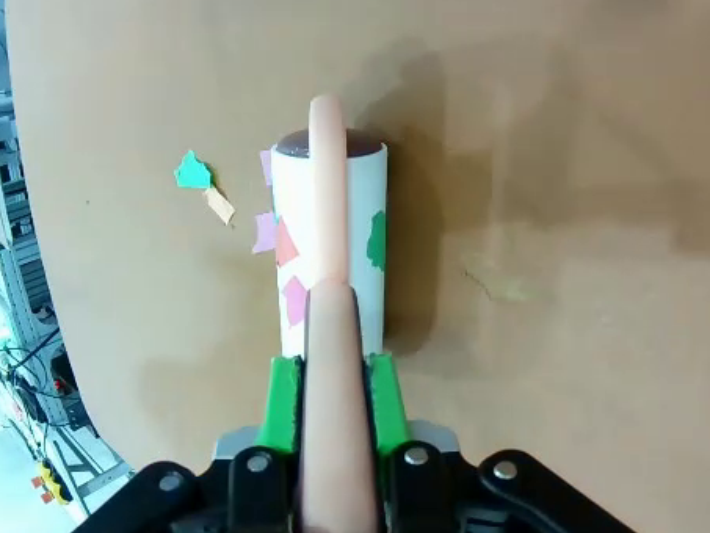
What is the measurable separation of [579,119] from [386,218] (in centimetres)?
9.4

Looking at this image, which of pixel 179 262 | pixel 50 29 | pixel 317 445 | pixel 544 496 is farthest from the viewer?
pixel 50 29

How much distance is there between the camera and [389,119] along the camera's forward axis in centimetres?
22.0

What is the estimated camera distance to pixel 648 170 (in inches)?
6.11

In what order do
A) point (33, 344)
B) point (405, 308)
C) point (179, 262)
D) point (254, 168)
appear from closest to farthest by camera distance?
point (405, 308) → point (254, 168) → point (179, 262) → point (33, 344)

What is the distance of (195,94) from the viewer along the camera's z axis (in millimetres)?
312

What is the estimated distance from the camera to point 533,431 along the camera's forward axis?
212mm

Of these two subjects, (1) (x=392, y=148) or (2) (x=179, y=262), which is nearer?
(1) (x=392, y=148)

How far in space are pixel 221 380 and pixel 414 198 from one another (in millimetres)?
225

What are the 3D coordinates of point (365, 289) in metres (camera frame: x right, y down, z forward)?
(0.004, 0.009, 0.223)

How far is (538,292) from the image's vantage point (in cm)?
19.6

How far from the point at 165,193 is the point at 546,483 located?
0.324 meters

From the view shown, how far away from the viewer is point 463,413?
237mm

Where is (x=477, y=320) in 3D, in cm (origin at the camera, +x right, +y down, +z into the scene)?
(4.8, 2.1, 21.8)

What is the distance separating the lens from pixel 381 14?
0.679 feet

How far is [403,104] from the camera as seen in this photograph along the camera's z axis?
21.4 centimetres

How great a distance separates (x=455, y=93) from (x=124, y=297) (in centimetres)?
37.5

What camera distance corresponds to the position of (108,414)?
622 millimetres

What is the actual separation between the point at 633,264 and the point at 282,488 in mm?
128

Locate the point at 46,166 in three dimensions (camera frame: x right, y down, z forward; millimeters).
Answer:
(-329, -106, 542)

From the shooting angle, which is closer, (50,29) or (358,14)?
(358,14)

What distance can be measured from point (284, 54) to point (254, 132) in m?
0.047

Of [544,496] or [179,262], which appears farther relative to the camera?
[179,262]
